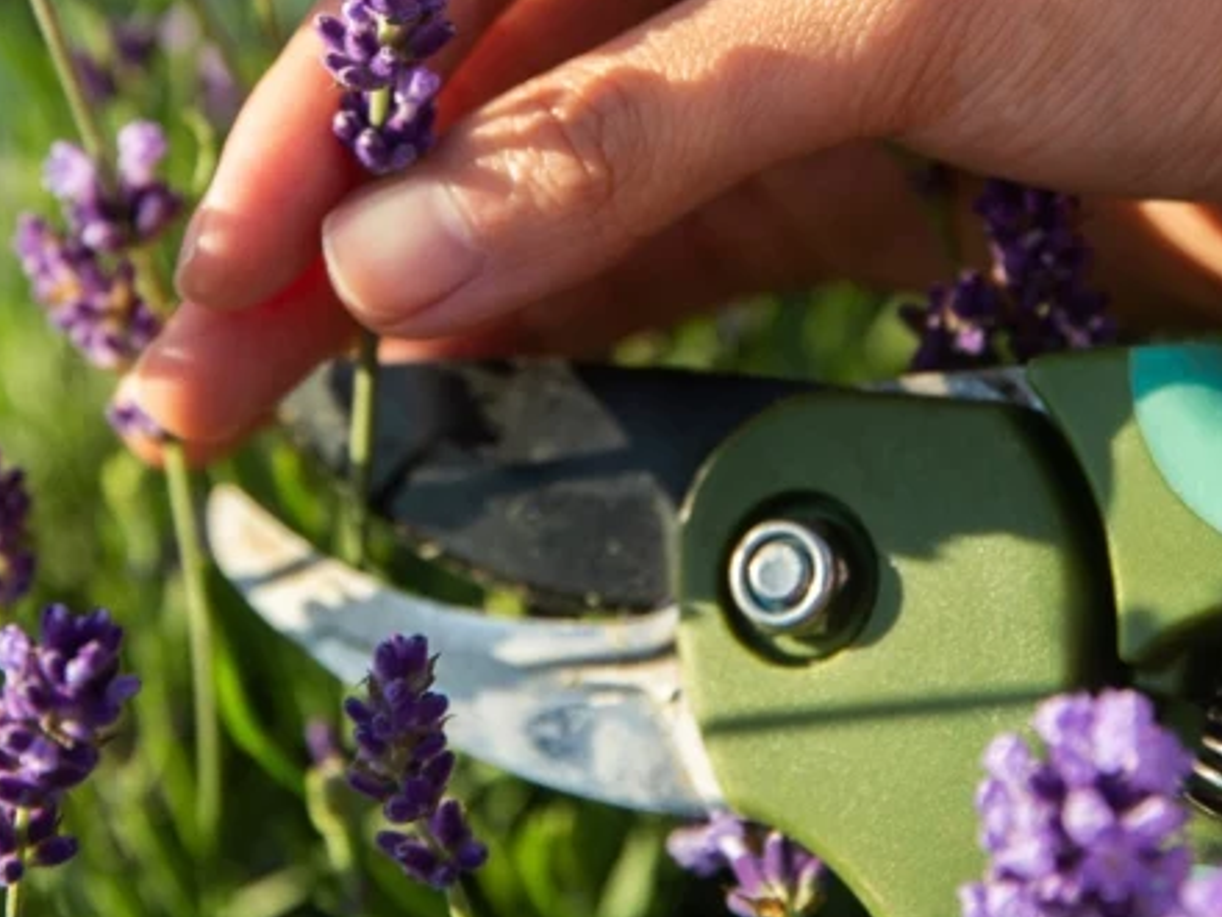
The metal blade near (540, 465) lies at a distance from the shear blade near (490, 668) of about 1 inch.
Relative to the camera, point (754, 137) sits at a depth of 13 inches.
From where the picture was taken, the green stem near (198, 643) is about 14 inches away.
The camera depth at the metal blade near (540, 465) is 14 inches.
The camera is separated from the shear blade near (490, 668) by 13 inches.
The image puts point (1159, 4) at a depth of 13 inches.
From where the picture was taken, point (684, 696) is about 13 inches away.
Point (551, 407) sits 14 inches from the camera.
